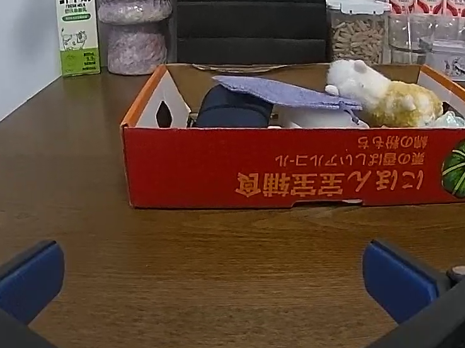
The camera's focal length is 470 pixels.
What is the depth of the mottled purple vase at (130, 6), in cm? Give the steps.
Actual size: about 13.0 cm
Opposite edges: (98, 7), (171, 6)
Apparent size = sqrt((171 - 98)^2 + (7 - 6)^2) = 73 px
Distance = focal length * actual size / apparent size = 470 * 13.0 / 73 = 83.7 cm
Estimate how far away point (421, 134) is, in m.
0.34
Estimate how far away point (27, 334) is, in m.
0.07
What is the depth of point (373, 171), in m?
0.36
